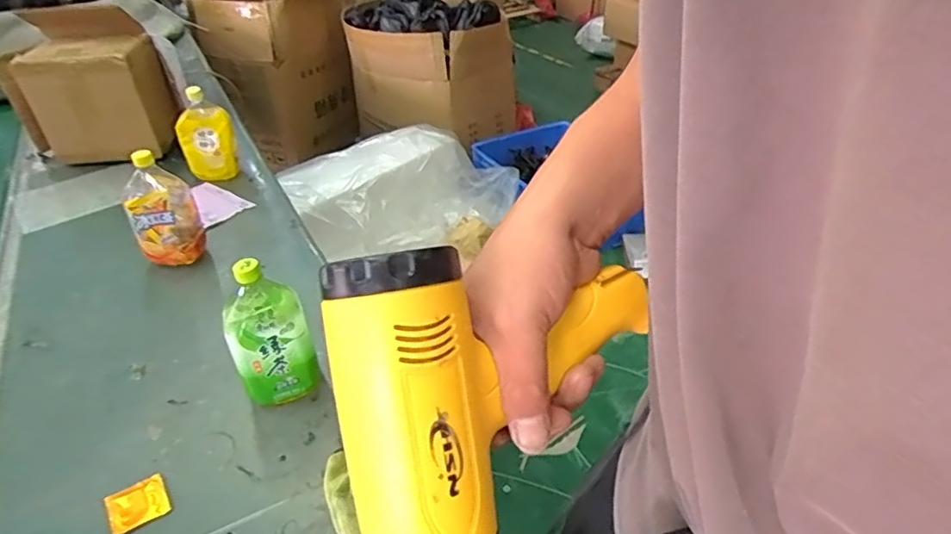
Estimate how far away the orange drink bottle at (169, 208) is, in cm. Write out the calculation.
Endpoints: (139, 149), (181, 265)
True size ~ 22.0 cm
Apparent size = sqrt((181 - 139)**2 + (265 - 149)**2) = 123 px
Focal length ~ 600 px
Distance = focal length * true size / apparent size = 600 * 22.0 / 123 = 107.3 cm
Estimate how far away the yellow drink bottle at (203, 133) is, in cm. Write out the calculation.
Endpoints: (193, 85), (218, 181)
True size ~ 21.9 cm
Apparent size = sqrt((218 - 193)**2 + (181 - 85)**2) = 99 px
Distance = focal length * true size / apparent size = 600 * 21.9 / 99 = 132.7 cm
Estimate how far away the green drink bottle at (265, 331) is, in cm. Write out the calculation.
Endpoints: (242, 259), (290, 402)
True size ~ 19.6 cm
Apparent size = sqrt((290 - 242)**2 + (402 - 259)**2) = 151 px
Distance = focal length * true size / apparent size = 600 * 19.6 / 151 = 77.9 cm
